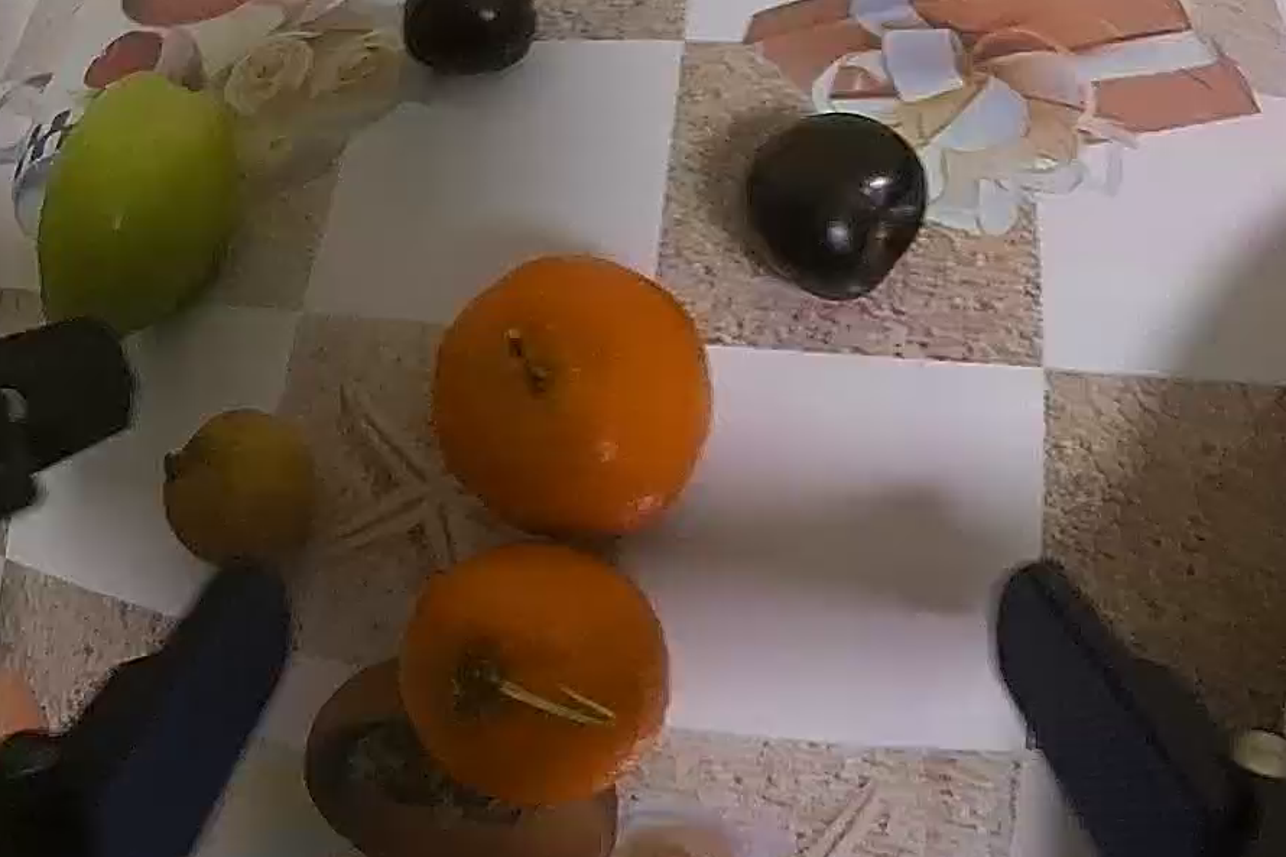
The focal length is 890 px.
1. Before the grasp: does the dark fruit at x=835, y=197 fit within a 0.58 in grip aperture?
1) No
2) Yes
1
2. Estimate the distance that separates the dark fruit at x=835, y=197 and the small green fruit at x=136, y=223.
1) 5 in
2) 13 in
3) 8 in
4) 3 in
1
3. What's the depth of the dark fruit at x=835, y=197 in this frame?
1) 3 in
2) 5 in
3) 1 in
2
